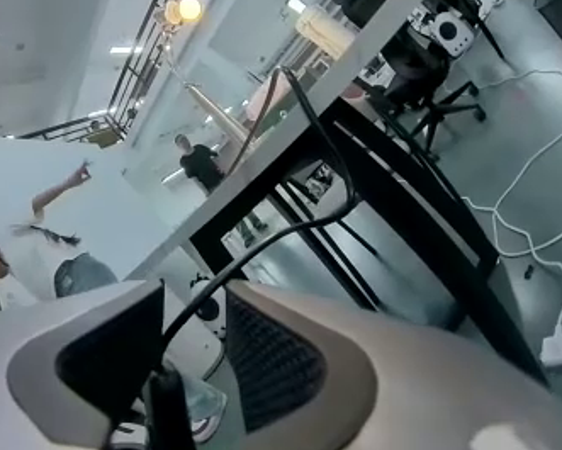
Q1. Could you estimate how far the spot at (124,72) is from the camera?
A1. Its depth is about 3.43 m.

Q2. Could you estimate how far the spot at (386,162) is from the camera?
A2. Its depth is about 0.66 m.

Q3. Could you estimate how far the spot at (179,348) is from the camera?
A3. Its depth is about 1.39 m.

Q4. Could you estimate how far the spot at (85,87) is from the camera?
A4. Its depth is about 4.50 m.

Q5. Could you estimate how far the spot at (187,274) is from the camera?
A5. Its depth is about 1.79 m.

